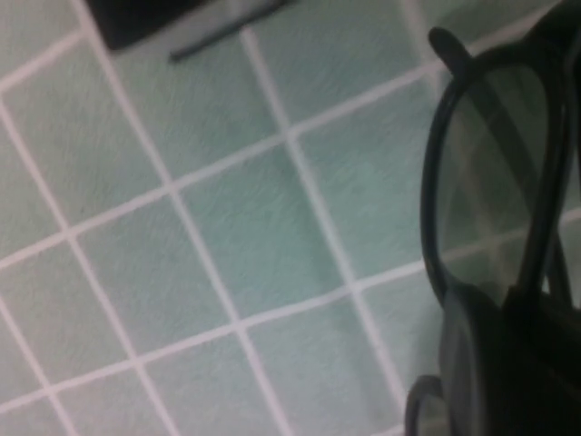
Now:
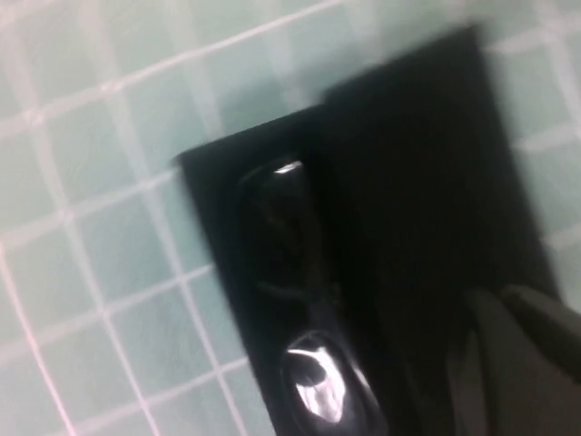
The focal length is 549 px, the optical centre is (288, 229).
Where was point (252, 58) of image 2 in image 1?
out of view
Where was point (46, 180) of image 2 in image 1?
out of view
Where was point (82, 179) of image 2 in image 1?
out of view
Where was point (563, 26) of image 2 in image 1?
out of view
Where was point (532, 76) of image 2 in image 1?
out of view
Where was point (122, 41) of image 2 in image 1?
out of view
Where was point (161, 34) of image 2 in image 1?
out of view
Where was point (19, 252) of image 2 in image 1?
out of view
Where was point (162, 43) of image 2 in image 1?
out of view
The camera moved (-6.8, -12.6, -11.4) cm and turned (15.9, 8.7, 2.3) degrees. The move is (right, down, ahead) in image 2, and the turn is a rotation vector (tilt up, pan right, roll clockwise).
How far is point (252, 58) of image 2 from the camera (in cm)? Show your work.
Same point in image 1: out of view, so can't triangulate
Depth ~ 31.2 cm
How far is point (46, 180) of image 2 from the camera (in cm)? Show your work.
Same point in image 1: out of view, so can't triangulate
Depth ~ 31.9 cm
